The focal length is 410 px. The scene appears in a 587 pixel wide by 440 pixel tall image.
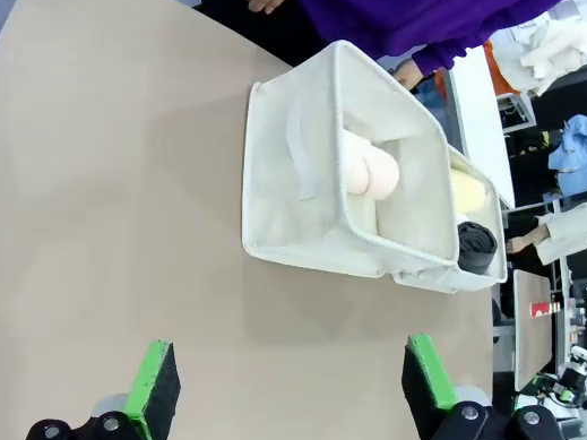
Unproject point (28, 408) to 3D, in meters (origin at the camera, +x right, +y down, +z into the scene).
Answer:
(-0.204, 0.144, 0.246)

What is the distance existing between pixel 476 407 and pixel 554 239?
100.39 inches

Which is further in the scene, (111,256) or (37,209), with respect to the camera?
(111,256)

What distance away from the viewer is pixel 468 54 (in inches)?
57.77

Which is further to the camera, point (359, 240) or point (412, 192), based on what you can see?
point (412, 192)

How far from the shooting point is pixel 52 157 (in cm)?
30.1

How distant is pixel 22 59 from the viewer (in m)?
0.285

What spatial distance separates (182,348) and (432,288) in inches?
21.55

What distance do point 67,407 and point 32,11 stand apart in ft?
1.156

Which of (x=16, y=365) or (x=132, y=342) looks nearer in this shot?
(x=16, y=365)

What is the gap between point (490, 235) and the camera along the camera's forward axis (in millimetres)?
622

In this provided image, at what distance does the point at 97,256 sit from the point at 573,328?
3.991 meters

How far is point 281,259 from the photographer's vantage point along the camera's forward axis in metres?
0.469

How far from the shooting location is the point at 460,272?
0.608 meters

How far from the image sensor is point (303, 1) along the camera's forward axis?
71.7 cm

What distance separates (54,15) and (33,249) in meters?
0.223

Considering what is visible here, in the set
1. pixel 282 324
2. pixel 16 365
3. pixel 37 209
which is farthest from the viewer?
pixel 282 324

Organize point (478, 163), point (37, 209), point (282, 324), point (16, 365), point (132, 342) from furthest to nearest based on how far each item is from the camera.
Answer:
point (478, 163) → point (282, 324) → point (132, 342) → point (37, 209) → point (16, 365)

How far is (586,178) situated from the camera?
7.833 feet

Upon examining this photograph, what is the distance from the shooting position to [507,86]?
7.194ft

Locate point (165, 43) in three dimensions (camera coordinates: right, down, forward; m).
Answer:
(-0.138, -0.193, 0.405)

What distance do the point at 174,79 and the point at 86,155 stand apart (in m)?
0.136

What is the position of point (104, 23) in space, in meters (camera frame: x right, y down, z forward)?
(-0.188, -0.200, 0.351)
